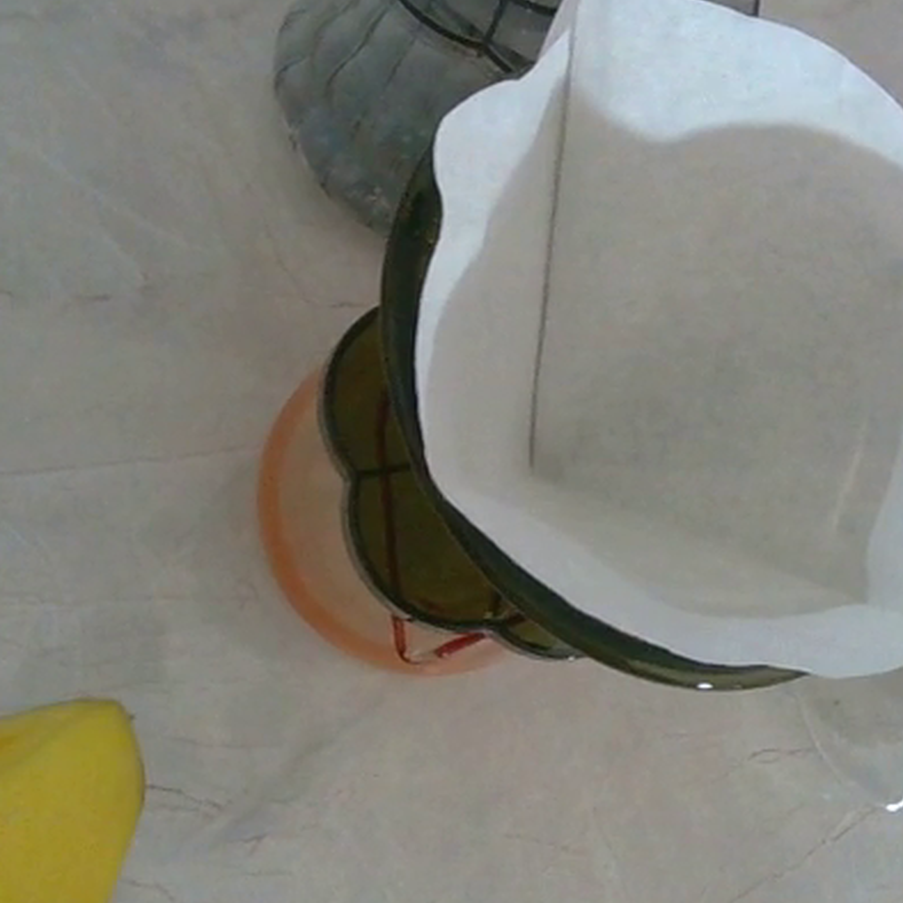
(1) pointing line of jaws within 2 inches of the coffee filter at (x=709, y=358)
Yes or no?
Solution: yes
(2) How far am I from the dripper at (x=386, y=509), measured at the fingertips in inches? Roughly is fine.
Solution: 4
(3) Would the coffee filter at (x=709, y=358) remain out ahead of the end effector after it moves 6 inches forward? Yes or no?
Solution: no
